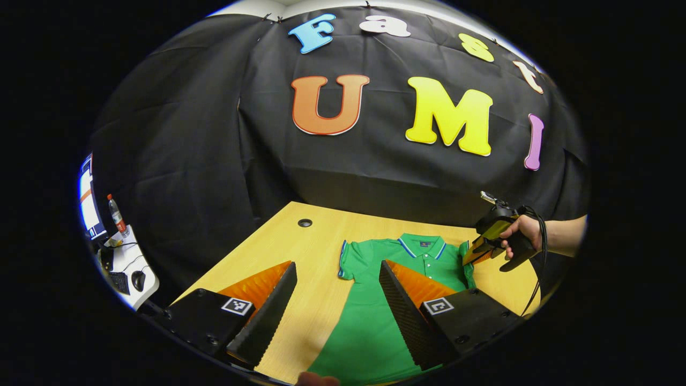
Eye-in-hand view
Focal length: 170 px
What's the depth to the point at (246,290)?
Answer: Estimated at 8.4 cm.
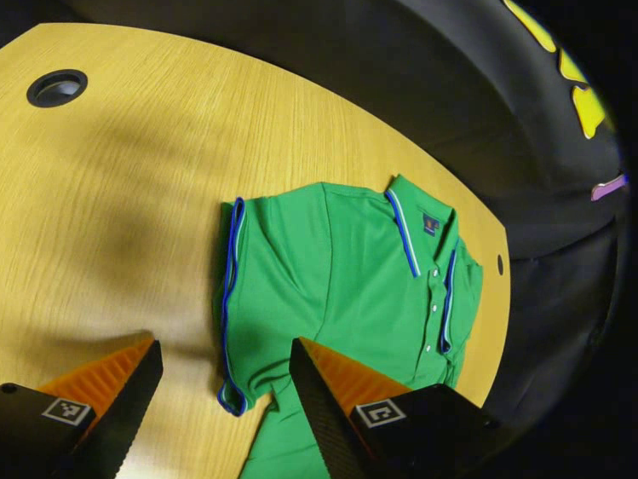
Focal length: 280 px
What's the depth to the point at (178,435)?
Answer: Estimated at 11.0 cm.
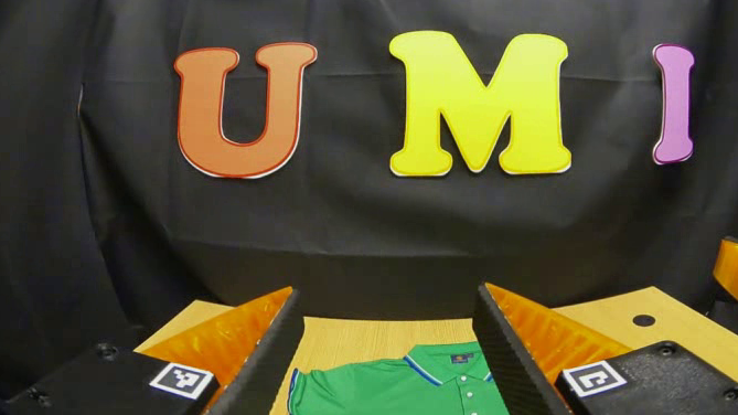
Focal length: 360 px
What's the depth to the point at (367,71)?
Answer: Estimated at 57.3 cm.
